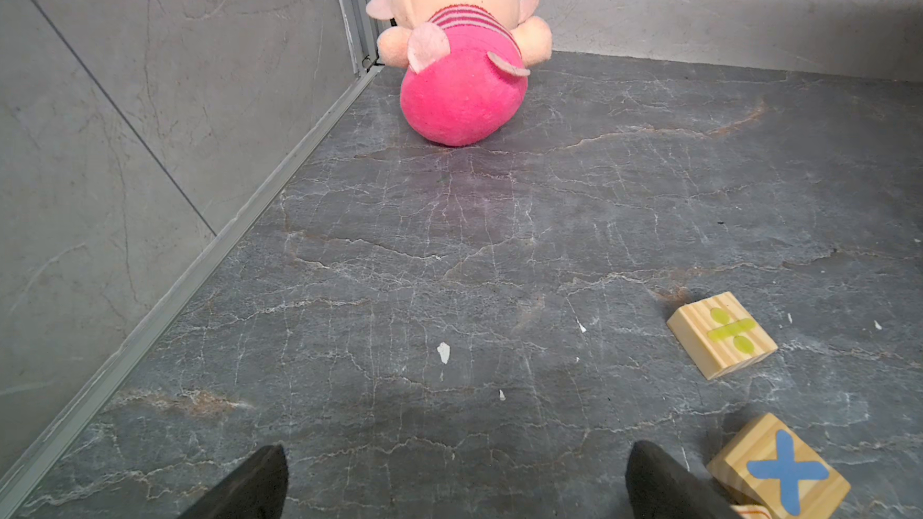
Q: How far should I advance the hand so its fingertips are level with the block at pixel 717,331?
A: The block at pixel 717,331 is 69 millimeters ahead.
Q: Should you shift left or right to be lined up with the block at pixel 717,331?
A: From what I can see, right.
